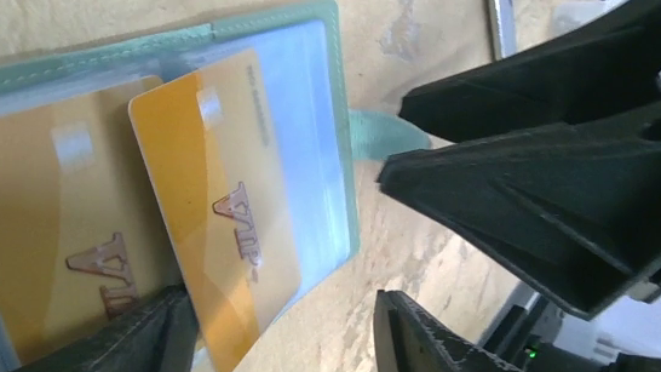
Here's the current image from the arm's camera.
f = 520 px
gripper tip distance to the gold card at column 40, row 166	2.8 in
